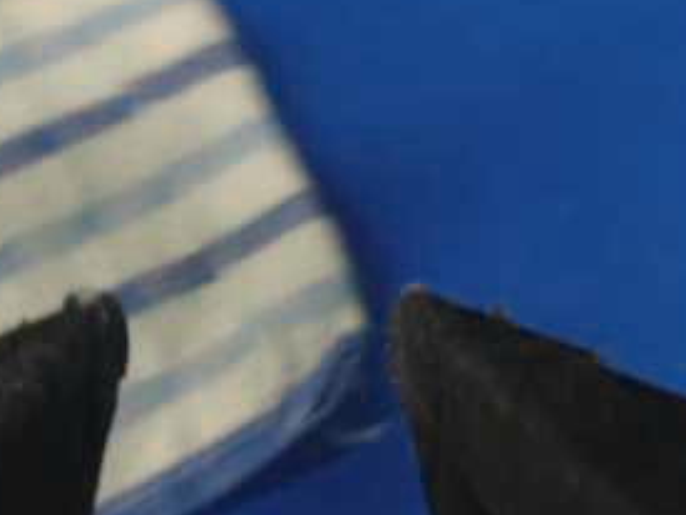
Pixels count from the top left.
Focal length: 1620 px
How much distance separates the camera from the spot at pixel (396, 419)? Answer: 9.4 inches or so.
Taking depth into account, what's the distance between the spot at pixel (396, 419) and the spot at pixel (90, 153)? Answer: Around 2.4 inches, point to point.
How far does the spot at pixel (560, 215) sit from the spot at pixel (344, 95)? Answer: Roughly 1.5 inches in a straight line.
how far is it the spot at pixel (262, 409) to the spot at pixel (48, 16) Answer: About 2.8 inches apart.
Say whether the spot at pixel (262, 409) is located less than 5 inches from the camera that shot this. Reply YES or NO. Answer: NO.
In this picture, how far from the camera is the spot at pixel (344, 95)? Answer: Depth: 10.2 inches.
